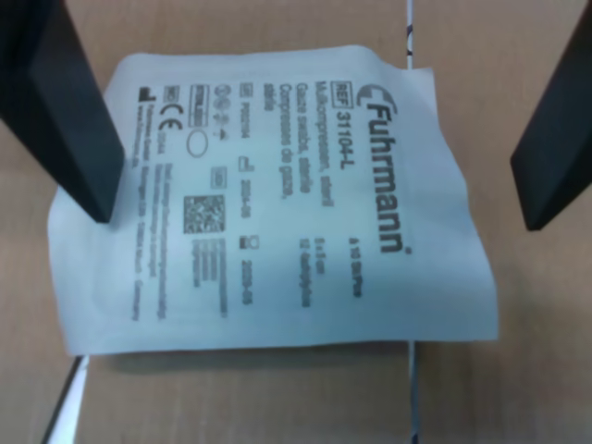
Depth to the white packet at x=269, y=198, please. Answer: Approximately 4.6 inches.
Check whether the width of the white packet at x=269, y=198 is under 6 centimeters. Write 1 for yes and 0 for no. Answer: 0
